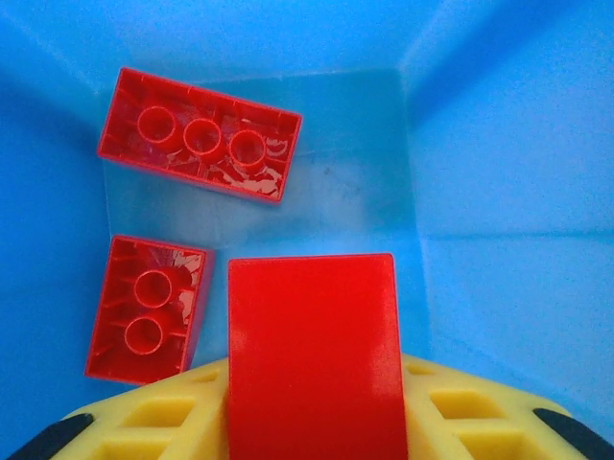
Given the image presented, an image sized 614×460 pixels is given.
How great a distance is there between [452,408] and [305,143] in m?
0.11

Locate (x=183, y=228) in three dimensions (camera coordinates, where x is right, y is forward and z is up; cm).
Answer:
(-5.0, 15.0, 0.1)

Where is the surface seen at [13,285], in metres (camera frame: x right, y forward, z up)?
(-0.083, 0.104, -0.015)

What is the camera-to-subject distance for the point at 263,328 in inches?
2.65

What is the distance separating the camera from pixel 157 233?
0.15 meters

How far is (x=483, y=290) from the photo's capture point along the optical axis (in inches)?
4.81

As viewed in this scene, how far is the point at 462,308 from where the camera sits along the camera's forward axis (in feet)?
0.44

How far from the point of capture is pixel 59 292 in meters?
0.12

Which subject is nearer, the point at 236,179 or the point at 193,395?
the point at 193,395

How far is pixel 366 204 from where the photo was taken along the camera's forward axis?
156 millimetres

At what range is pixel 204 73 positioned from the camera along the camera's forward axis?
15.1 centimetres

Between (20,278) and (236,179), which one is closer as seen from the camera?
(20,278)

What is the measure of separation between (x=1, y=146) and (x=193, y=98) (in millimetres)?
58

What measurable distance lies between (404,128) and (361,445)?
0.413 feet

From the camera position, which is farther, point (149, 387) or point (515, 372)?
point (515, 372)

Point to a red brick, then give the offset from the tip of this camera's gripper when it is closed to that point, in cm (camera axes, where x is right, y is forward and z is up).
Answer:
[312, 355], offset (0.0, -2.7, 1.3)

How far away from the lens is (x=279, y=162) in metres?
0.14
